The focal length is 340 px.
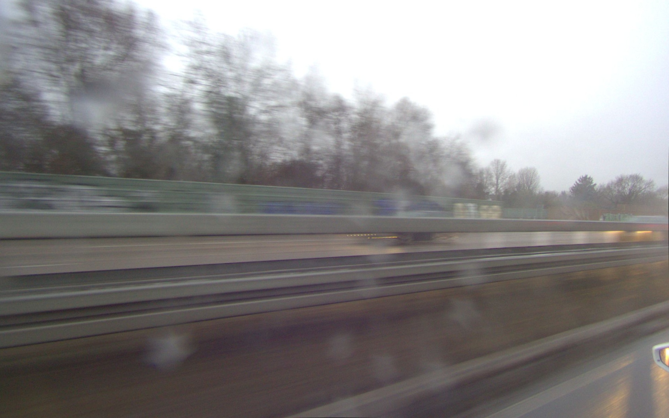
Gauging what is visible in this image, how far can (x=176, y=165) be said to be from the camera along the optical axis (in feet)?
82.9

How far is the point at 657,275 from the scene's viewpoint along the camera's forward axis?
7965 millimetres

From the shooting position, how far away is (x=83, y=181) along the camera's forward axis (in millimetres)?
15188

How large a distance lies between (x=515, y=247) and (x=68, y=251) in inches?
230

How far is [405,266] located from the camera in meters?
3.81

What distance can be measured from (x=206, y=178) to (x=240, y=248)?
64.7ft

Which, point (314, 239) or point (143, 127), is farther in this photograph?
point (143, 127)

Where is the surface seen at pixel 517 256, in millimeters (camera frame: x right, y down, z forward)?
(2855, 683, 5425)

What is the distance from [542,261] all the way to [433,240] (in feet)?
7.71

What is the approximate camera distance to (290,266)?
141 inches

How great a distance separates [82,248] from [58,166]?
15.2m

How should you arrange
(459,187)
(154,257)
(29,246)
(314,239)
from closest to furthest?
(29,246), (154,257), (314,239), (459,187)

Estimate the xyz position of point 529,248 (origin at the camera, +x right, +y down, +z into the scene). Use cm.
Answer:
(366, 67, 651)

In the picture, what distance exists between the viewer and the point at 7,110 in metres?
13.8

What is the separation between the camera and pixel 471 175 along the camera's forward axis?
32580 millimetres

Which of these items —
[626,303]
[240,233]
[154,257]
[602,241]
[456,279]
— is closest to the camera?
[154,257]

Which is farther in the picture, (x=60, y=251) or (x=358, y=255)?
(x=358, y=255)

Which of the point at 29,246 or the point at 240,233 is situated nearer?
the point at 29,246

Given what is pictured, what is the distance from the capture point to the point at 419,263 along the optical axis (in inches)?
161

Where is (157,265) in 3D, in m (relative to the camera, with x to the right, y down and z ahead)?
(-1.62, 0.47, 3.09)

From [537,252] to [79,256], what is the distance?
5818mm

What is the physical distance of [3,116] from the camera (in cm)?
1261

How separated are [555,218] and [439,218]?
301 centimetres
